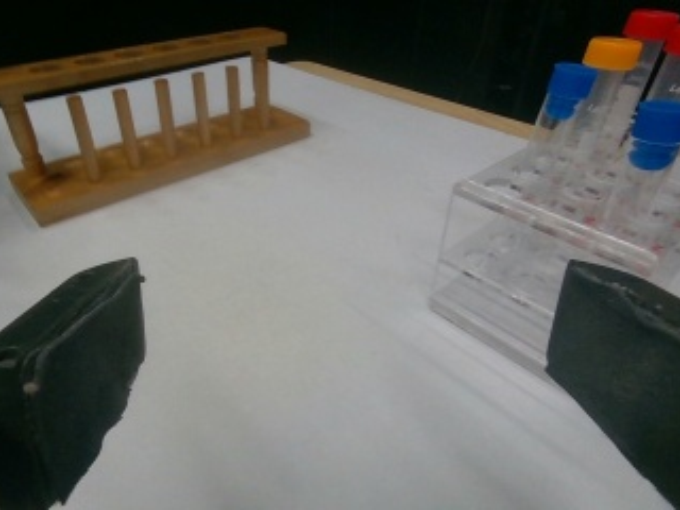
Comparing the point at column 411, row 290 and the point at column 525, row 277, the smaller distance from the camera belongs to the point at column 525, row 277.
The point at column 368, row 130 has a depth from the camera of 44.8 centimetres.
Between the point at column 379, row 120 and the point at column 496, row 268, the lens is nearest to the point at column 496, row 268.
